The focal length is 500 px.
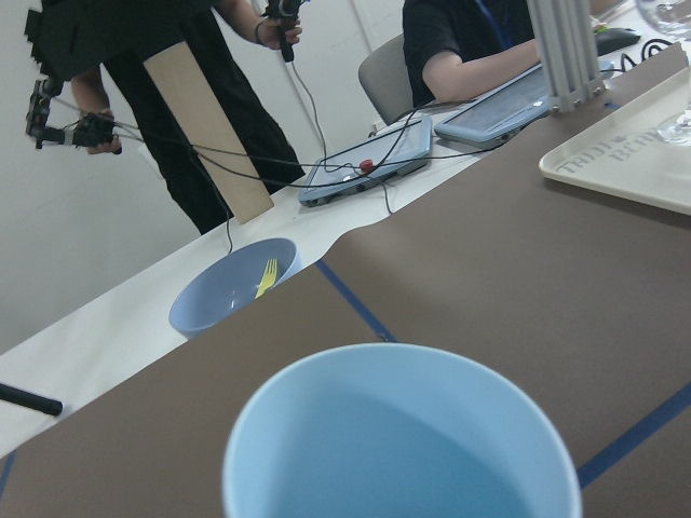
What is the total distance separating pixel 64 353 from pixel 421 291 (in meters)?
0.846

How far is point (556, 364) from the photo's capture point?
335mm

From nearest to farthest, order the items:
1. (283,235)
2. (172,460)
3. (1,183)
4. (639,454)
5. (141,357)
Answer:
1. (639,454)
2. (172,460)
3. (141,357)
4. (283,235)
5. (1,183)

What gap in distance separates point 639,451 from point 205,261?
94.0cm

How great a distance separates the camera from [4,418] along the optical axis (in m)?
0.874

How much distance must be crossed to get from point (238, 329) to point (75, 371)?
1.741ft

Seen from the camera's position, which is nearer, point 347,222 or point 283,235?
point 347,222

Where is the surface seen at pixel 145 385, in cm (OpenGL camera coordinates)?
(-21.8, -13.4, -54.4)

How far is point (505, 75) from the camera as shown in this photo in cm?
114.2

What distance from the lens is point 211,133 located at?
108.6cm

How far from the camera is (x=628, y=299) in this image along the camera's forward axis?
0.352 m

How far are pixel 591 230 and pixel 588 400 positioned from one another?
0.184m

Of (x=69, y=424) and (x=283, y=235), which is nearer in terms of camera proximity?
(x=69, y=424)

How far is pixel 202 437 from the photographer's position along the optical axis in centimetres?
43.2

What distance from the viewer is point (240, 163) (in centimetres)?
112.4

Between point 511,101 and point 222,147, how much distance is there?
60.8 centimetres

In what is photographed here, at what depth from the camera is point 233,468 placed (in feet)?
0.511

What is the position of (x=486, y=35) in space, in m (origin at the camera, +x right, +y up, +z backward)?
(0.357, 0.579, -1.279)

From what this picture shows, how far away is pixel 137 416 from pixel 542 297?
399 mm

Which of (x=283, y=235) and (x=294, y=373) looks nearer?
(x=294, y=373)

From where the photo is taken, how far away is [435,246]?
0.521m

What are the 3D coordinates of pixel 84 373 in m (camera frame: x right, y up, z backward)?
(-0.462, -0.198, -0.887)

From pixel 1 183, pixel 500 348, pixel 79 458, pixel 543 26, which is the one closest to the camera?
pixel 500 348
